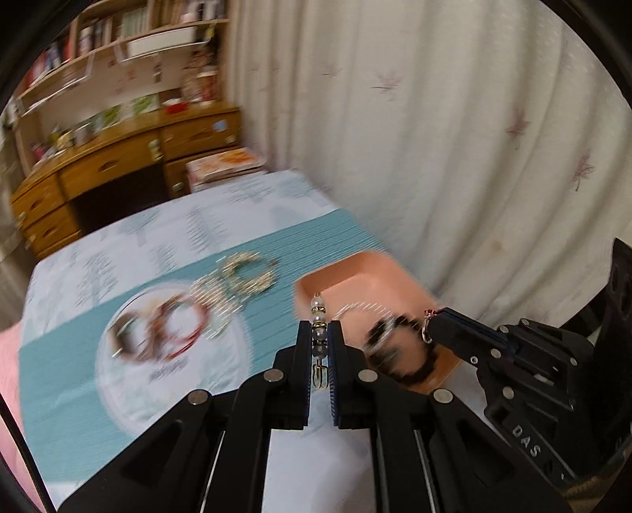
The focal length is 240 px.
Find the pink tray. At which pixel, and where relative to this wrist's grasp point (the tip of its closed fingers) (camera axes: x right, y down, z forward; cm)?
(348, 276), offset (4.4, -2.3, 18.3)

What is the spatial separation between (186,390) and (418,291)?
278 mm

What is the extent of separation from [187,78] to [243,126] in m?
0.51

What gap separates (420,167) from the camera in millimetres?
364

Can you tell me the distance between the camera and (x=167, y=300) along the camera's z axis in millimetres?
265

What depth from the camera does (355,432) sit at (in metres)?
0.19

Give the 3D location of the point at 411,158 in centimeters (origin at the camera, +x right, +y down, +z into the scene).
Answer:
(16.6, -18.9, 36.4)

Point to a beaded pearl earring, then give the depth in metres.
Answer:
(318, 316), 0.127 metres

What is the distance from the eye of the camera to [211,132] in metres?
0.82

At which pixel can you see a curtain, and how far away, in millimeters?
(454, 138), 274 millimeters

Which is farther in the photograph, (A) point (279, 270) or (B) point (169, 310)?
(A) point (279, 270)

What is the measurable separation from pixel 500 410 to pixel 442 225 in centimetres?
30.7

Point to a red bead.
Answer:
(430, 313)

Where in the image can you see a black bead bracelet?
(394,354)

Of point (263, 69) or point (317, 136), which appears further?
point (263, 69)

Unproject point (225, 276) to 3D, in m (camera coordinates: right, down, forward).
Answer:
(-0.115, 0.011, 0.299)

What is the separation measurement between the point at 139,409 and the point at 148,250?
24.2cm

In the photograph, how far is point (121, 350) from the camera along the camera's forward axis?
207 millimetres

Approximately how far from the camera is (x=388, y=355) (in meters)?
0.24

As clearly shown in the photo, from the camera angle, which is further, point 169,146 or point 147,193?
point 147,193

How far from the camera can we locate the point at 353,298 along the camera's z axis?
0.979 feet

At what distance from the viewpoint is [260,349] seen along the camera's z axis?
0.798ft
